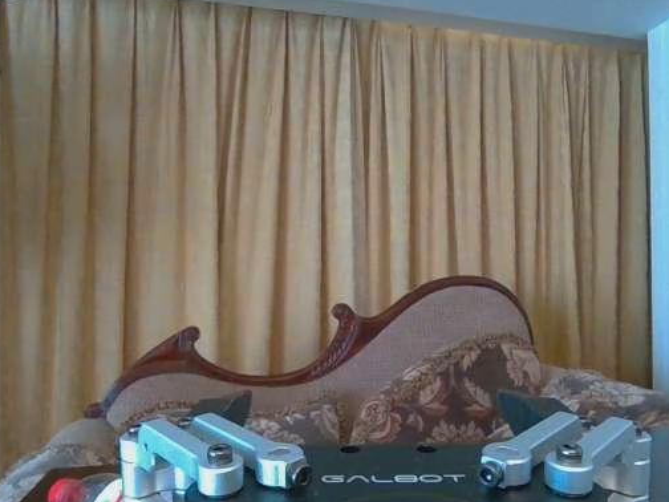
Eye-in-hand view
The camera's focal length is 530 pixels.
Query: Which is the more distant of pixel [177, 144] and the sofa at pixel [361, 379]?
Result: Pixel [177, 144].
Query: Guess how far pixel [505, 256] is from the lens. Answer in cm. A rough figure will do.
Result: 269 cm.
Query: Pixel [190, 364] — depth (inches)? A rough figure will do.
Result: 72 in.
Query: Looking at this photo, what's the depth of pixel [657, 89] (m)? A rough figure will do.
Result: 2.41 m.
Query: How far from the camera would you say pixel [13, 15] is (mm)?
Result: 2280 mm.
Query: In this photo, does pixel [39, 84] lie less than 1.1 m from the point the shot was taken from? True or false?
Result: False.
